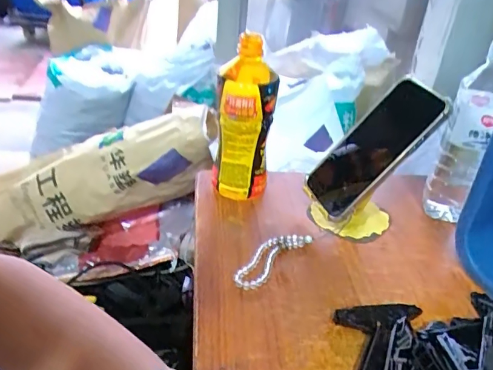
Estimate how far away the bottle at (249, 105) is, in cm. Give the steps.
Edge pixels: (251, 32), (242, 200)
True span: about 20.0 cm
Span in the image = sqrt((251 - 242)^2 + (200 - 32)^2) = 168 px
Focal length: about 440 px
Depth = focal length * true span / span in the image = 440 * 20.0 / 168 = 52.4 cm
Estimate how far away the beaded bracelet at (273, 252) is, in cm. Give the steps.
Edge pixels: (236, 286), (297, 234)
True span: about 8.3 cm
Span in the image = sqrt((297 - 236)^2 + (286 - 234)^2) = 80 px
Depth = focal length * true span / span in the image = 440 * 8.3 / 80 = 45.7 cm
